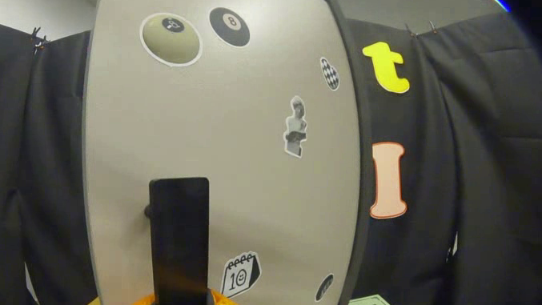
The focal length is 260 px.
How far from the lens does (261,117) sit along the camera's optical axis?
19.1 centimetres

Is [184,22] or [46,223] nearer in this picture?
[184,22]

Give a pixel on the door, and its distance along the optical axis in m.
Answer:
[234, 132], 0.173 m

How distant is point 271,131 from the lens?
7.74 inches

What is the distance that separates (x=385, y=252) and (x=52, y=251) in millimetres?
1050

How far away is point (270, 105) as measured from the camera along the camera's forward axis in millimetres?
199

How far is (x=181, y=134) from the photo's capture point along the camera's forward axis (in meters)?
0.144

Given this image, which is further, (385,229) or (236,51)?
(385,229)

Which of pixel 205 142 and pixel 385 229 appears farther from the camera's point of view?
pixel 385 229

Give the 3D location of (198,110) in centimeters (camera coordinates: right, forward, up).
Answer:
(-4.4, 15.5, 3.1)

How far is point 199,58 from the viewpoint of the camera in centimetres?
16.1

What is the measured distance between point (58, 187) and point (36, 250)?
0.237m

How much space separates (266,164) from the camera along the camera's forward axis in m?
0.191

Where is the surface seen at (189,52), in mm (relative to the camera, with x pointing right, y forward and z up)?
(-49, 156, 79)

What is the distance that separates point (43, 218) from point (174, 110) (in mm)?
625

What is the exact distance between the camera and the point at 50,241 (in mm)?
440

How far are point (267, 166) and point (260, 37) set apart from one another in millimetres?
128

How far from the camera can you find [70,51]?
0.458 m
